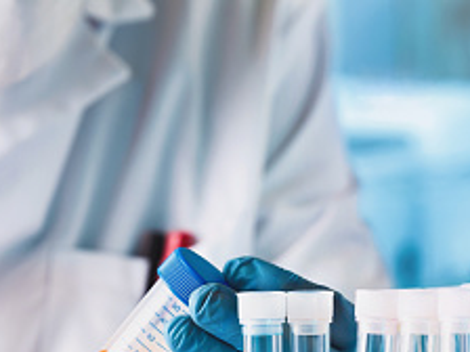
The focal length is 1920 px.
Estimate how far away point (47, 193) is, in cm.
101.2
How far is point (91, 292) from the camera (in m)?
1.02
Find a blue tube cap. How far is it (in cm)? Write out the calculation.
Pixel: (187, 273)
Edge pixels: (156, 271), (221, 275)
Apparent size = √((221 - 156)² + (275 - 271)²) = 65 px
Actual size ≈ 2.6 cm
Depth = focal length · actual size / apparent size = 1920 · 2.6 / 65 = 76.8 cm
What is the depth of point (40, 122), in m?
0.99
